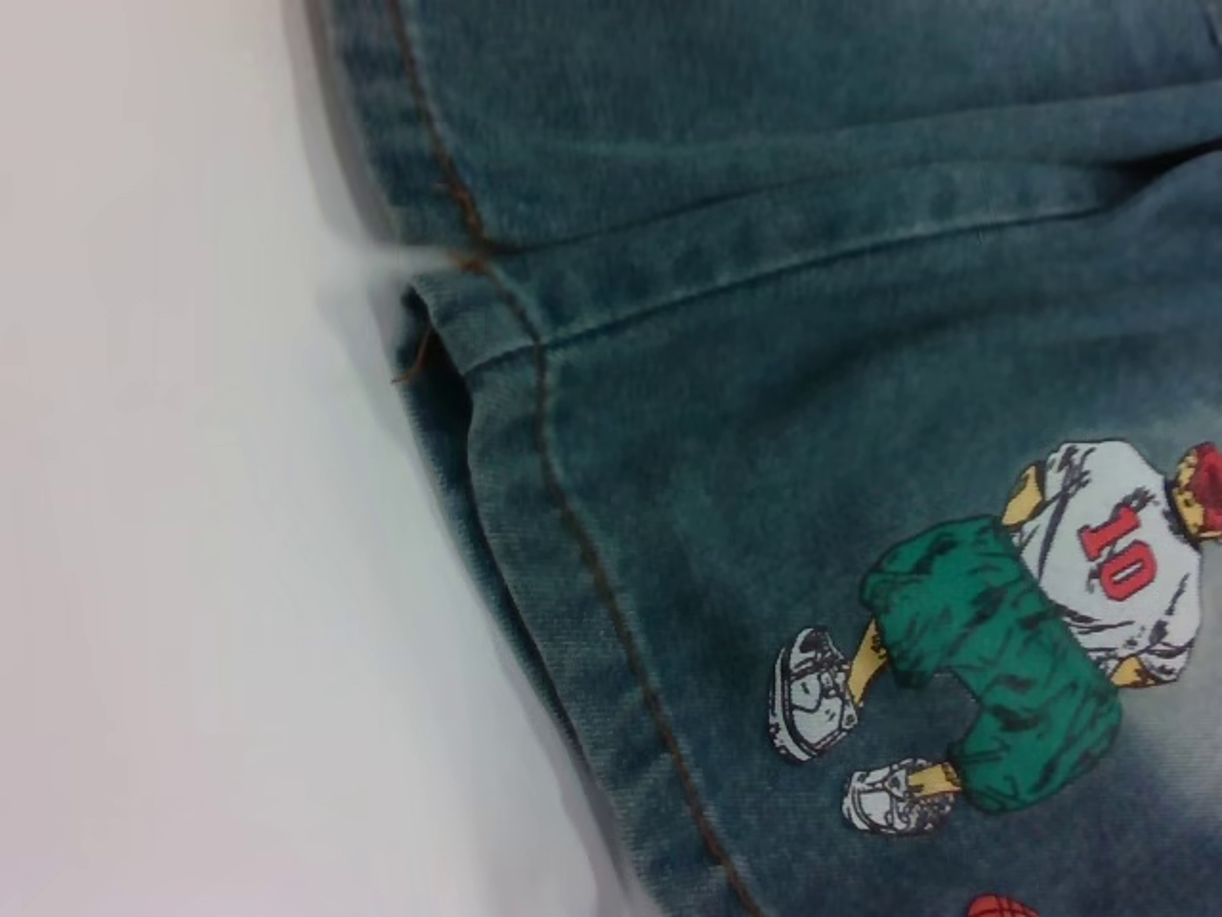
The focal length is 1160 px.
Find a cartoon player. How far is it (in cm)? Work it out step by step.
Location: (1058, 602)
Endpoints: (931, 529), (1118, 728)
Span in the image = √((1118 − 931)² + (728 − 529)²) = 273 px
Physical span ≈ 5.6 cm
Depth = focal length × physical span ÷ span in the image = 1160 × 5.6 ÷ 273 = 23.8 cm
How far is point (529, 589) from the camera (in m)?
0.20
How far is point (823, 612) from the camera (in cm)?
21.7
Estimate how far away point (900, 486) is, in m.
0.24
